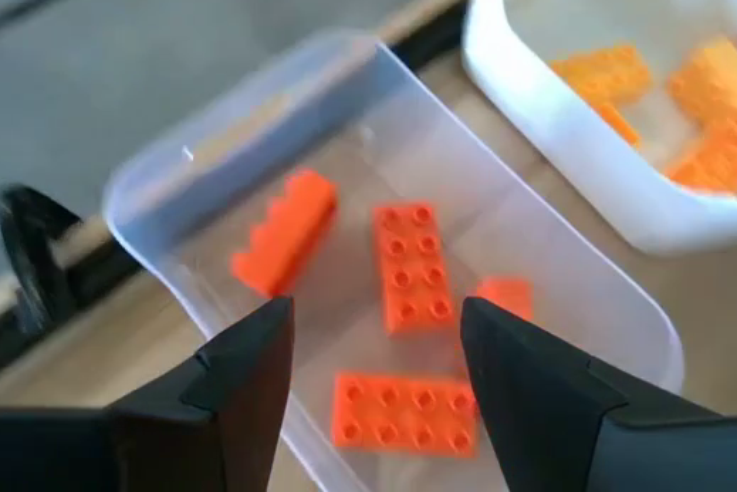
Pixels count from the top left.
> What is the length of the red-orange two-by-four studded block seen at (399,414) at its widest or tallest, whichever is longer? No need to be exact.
~0.06 metres
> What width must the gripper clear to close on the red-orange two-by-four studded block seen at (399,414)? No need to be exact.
~0.03 metres
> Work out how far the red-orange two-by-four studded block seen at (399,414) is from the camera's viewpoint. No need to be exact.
~0.20 metres
